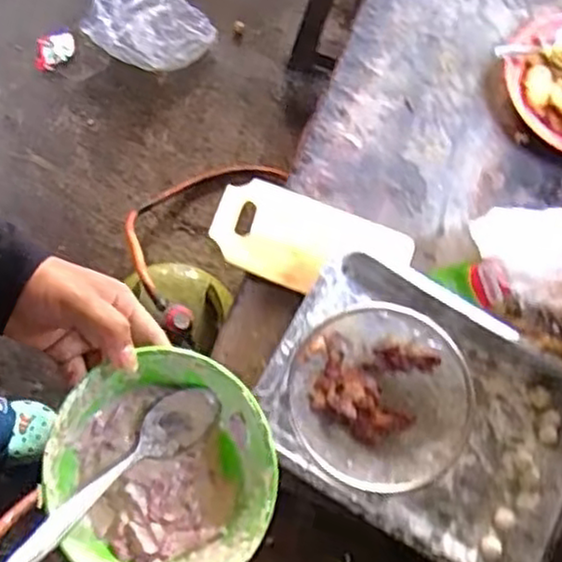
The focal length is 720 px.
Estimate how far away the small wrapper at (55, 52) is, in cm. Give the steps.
Edge pixels: (36, 52), (75, 52)
Real size ≈ 8.8 cm
Size in pixels = 75 − 36 = 39 px
Depth = focal length × real size ÷ size in pixels = 720 × 8.8 ÷ 39 = 162.5 cm
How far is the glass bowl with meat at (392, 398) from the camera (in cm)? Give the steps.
Edge pixels: (380, 302), (380, 495)
Real size ≈ 21.0 cm
Size in pixels = 495 − 302 = 193 px
Depth = focal length × real size ÷ size in pixels = 720 × 21.0 ÷ 193 = 78.3 cm
